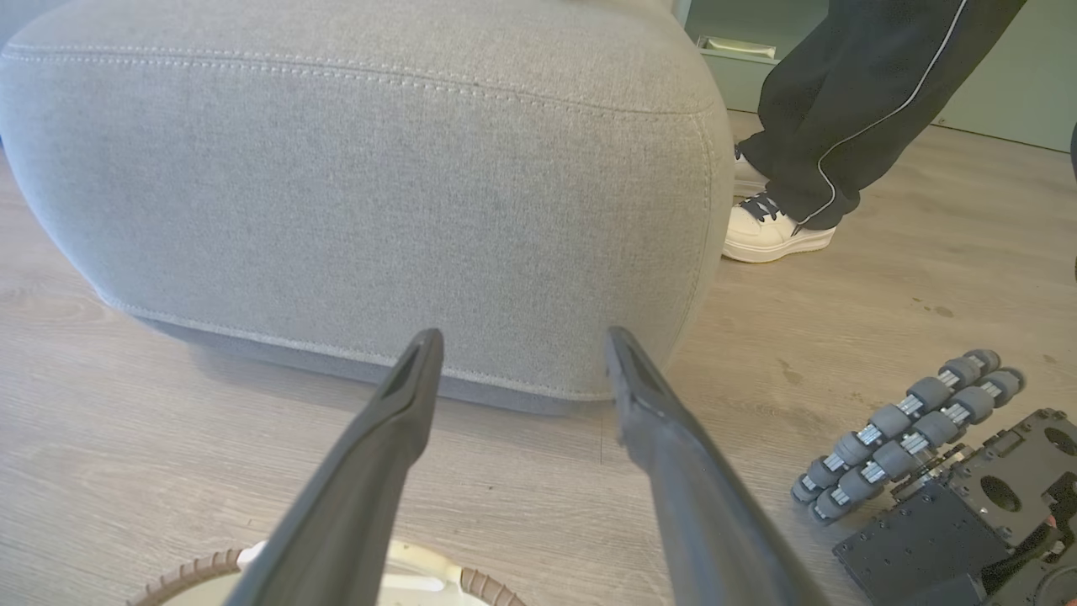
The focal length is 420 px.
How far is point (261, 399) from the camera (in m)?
0.439
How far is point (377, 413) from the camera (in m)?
0.079
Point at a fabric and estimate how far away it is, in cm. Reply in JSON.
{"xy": [858, 89], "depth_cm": 57.3}
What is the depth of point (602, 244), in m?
0.249
